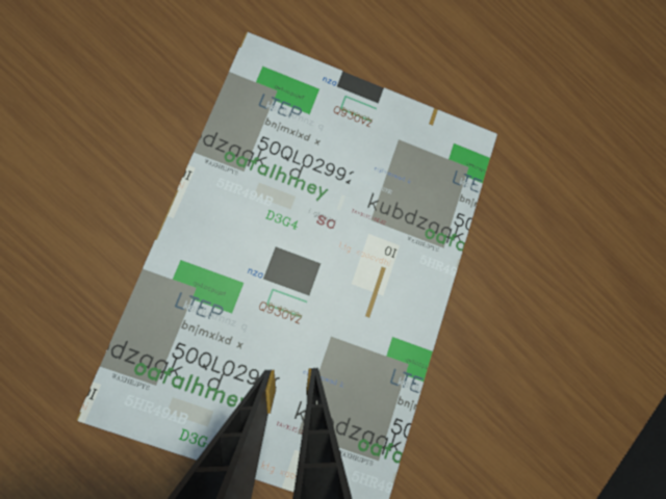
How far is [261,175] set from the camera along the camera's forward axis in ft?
1.16

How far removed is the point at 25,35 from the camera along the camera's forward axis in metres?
0.34

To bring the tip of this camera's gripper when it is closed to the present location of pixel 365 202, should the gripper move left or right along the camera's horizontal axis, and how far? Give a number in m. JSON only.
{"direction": "right", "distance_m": 0.039}

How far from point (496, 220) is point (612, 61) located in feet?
0.60

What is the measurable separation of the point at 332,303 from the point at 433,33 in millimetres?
233

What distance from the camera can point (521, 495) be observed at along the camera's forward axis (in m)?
0.34

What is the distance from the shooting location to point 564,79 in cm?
40.6

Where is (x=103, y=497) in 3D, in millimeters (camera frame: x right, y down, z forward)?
(-143, 155, 305)

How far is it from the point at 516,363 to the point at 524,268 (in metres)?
0.07

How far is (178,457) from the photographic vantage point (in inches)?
12.41

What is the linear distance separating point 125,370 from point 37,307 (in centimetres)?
7.0

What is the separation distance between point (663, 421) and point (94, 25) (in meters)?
0.82

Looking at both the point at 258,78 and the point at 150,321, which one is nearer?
the point at 150,321

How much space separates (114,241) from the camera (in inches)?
13.04

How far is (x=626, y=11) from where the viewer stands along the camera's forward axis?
1.401 feet

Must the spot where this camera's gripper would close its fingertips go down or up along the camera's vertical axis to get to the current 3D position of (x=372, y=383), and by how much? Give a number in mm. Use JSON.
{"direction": "down", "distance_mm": 48}

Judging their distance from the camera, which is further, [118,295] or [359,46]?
[359,46]

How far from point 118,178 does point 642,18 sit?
1.499 ft

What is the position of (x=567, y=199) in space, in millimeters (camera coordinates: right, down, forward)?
(187, -40, 388)

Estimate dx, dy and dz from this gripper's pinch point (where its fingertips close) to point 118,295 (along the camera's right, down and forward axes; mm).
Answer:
(-129, -15, 155)

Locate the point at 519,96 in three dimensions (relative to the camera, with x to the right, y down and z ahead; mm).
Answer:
(152, -125, 397)

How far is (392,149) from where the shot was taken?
37.3cm

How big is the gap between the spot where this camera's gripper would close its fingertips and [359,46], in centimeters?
29.7

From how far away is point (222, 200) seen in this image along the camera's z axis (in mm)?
347
